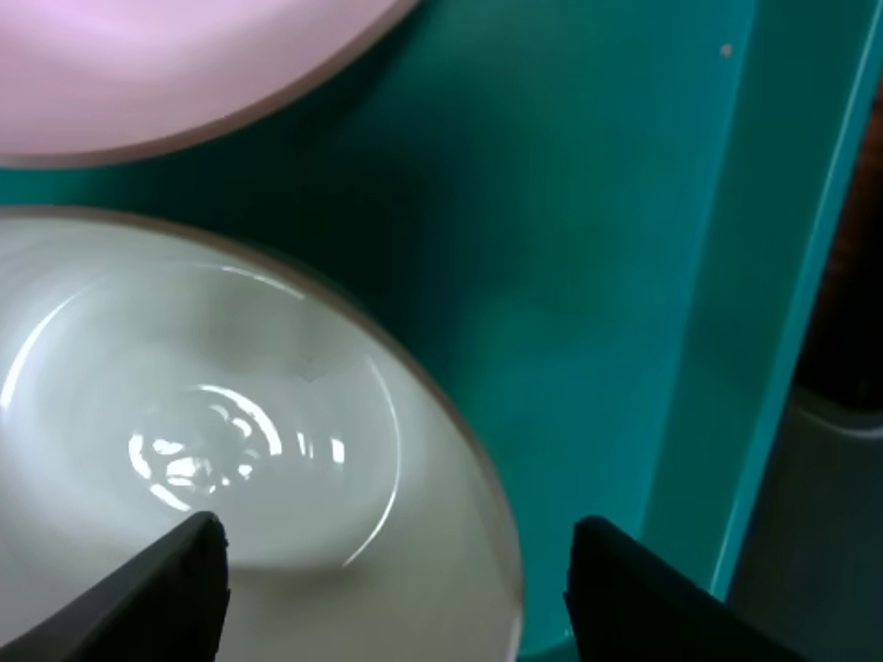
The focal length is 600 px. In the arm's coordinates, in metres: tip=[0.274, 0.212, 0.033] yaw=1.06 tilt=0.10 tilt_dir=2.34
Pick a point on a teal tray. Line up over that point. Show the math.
Teal tray: pixel (554, 181)
Spot straight below the gripper: (390, 423)
Gap right in the image ~ 0.032 m
Gap up in the image ~ 0.053 m
Image right, in the arm's axes = (cos(yaw), sin(yaw)) = (cos(1.06), sin(1.06)) = (0.489, 0.872)
Image up, in the arm's axes = (-sin(yaw), cos(yaw)) = (-0.872, 0.489)
Move = gap right * image right + gap up * image up = 0.032 * (0.489, 0.872) + 0.053 * (-0.872, 0.489) = (-0.031, 0.054) m
Goal = tip + move = (0.274, 0.212) + (-0.031, 0.054) = (0.243, 0.266) m
Length of the move = sqrt((-0.031)**2 + 0.054**2) = 0.062 m
Already lined up (within 0.02 m)? 0.062 >= 0.02, so no
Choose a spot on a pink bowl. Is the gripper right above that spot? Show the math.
Pink bowl: pixel (199, 63)
Spot straight below the gripper: (390, 423)
Gap right in the image ~ -0.034 m
Gap up in the image ~ 0.074 m
Image right, in the arm's axes = (cos(yaw), sin(yaw)) = (cos(1.06), sin(1.06)) = (0.489, 0.872)
Image up, in the arm's axes = (-sin(yaw), cos(yaw)) = (-0.872, 0.489)
Move = gap right * image right + gap up * image up = -0.034 * (0.489, 0.872) + 0.074 * (-0.872, 0.489) = (-0.081, 0.007) m
Goal = tip + move = (0.274, 0.212) + (-0.081, 0.007) = (0.193, 0.219) m
Length of the move = sqrt((-0.081)**2 + 0.007**2) = 0.081 m
Lined up (within 0.02 m)? 0.081 >= 0.02, so no
